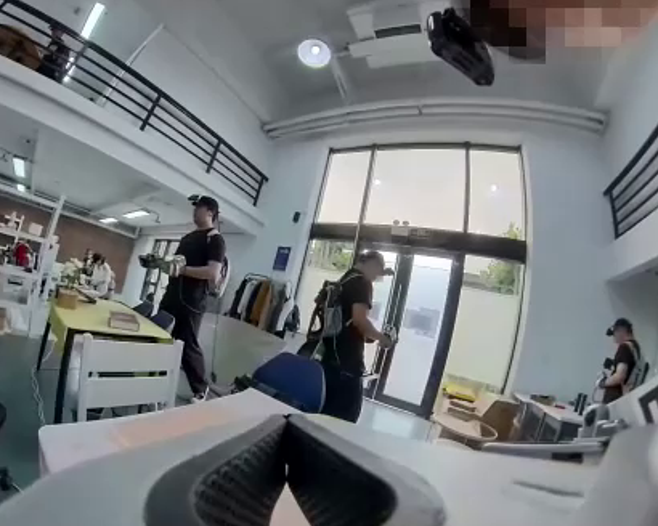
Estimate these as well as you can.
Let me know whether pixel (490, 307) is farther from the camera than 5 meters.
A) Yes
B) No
B
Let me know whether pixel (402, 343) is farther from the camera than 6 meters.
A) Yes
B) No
B
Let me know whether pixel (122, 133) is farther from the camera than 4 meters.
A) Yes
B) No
B
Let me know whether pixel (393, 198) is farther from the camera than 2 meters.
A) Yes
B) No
A
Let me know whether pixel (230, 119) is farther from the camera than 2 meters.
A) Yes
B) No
A
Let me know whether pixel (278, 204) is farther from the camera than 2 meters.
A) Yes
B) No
A
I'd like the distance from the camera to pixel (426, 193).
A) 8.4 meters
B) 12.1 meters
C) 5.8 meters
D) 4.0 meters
D
